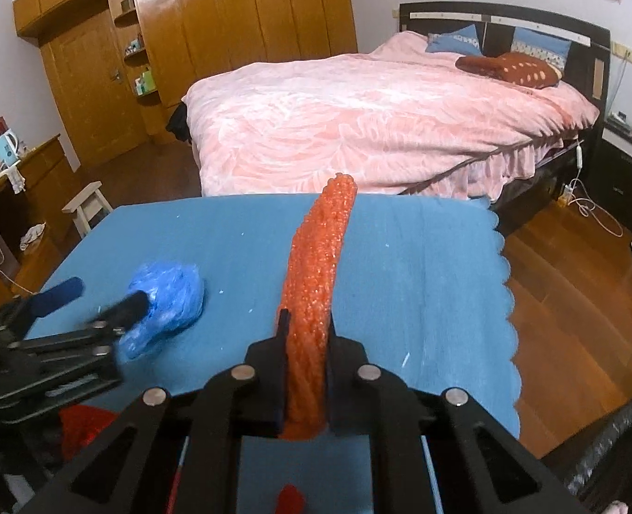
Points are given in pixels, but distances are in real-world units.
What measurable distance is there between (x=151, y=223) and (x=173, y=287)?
0.21 m

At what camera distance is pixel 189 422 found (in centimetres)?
6.2

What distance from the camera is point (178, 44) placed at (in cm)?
193.1

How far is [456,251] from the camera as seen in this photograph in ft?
0.81

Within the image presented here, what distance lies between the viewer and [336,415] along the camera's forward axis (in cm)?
6.7

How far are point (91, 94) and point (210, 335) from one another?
3.64 meters

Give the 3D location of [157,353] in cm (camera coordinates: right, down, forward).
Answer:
(-13.4, 8.3, 20.5)

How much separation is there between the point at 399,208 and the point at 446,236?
0.213 feet

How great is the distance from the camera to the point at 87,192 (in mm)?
1308

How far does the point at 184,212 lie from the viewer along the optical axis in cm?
36.6

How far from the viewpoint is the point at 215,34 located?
2.02 metres

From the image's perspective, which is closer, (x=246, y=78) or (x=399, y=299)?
(x=399, y=299)

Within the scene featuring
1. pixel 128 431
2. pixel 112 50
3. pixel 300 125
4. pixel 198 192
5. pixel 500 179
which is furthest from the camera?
pixel 112 50

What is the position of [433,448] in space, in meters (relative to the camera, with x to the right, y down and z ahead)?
(0.033, 0.053, 0.061)

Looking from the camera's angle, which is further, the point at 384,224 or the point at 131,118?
the point at 131,118

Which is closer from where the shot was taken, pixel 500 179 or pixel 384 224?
pixel 384 224

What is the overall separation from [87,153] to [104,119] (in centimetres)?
48.0

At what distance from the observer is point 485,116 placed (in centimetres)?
58.3

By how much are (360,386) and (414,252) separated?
20.1 cm

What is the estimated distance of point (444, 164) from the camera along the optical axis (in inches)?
21.43

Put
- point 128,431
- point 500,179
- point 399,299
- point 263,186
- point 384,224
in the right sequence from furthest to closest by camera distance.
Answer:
point 500,179, point 263,186, point 384,224, point 399,299, point 128,431

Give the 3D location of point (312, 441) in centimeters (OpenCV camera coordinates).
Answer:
(-0.1, 11.3, 14.9)

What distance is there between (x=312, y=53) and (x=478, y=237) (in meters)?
3.22
